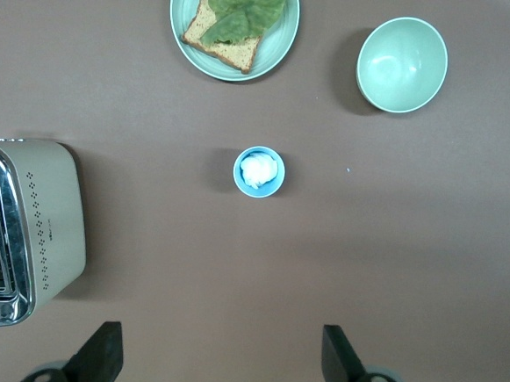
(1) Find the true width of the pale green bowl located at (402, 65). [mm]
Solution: 131 mm
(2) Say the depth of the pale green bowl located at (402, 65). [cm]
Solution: 54.5 cm
